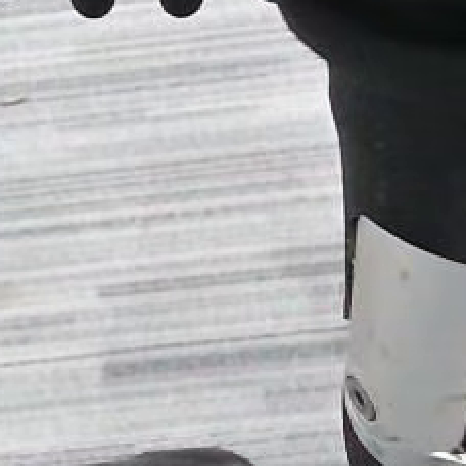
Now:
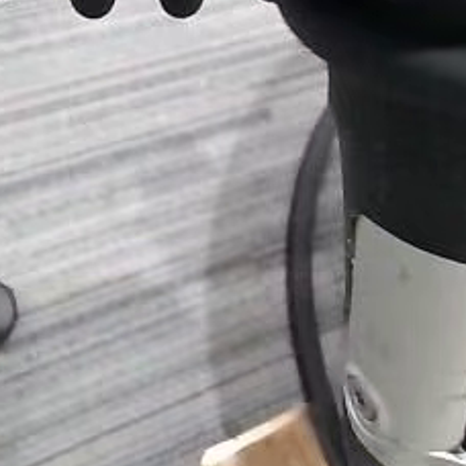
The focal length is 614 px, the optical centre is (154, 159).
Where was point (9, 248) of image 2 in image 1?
[263, 423]
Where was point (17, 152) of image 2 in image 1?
[279, 311]
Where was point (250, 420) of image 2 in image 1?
out of view
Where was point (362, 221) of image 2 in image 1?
on the gripper
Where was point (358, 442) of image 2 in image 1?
on the gripper
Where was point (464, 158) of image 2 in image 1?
on the gripper
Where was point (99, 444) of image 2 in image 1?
out of view
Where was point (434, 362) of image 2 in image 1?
on the gripper
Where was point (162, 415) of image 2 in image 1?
out of view
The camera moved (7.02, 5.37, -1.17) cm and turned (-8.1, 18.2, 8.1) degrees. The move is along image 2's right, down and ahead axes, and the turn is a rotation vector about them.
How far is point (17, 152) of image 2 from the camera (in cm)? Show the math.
Match in image 1: (279, 311)
Lens distortion: small
With the camera's turn undone = (279, 311) rotated by (8.1, -18.2, -8.1) degrees = (95, 215)
Disparity in x = 95 − 17 = 78 px
Pixels from centre = 95 − 154 = -59 px
Depth = (focal length × move right − pixels from centre × move ahead) / disparity = (614 × 7.02 − (-59) × (-1.17)) / 78 = (4310.28 − 69.03) / 78 = 4241.25 / 78 = 54.4 cm
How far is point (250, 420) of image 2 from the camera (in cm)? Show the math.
Match in image 1: out of view, so can't triangulate
Estimated depth ≈ 50.7 cm
